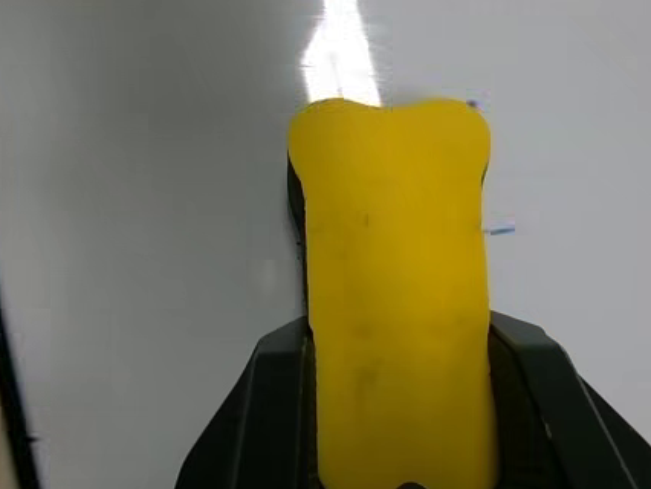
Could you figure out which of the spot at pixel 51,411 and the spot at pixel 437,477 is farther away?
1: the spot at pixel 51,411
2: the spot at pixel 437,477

1

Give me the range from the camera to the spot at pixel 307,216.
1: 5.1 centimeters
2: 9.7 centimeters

2

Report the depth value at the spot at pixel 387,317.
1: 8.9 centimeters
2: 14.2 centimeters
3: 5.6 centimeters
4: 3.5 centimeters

1

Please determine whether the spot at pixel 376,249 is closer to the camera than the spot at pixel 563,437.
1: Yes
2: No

2

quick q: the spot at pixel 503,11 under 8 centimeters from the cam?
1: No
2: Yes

1

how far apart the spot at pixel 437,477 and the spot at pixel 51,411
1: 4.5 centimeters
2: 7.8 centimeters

2

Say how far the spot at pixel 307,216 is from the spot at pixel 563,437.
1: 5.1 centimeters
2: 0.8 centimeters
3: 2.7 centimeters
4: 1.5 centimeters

1

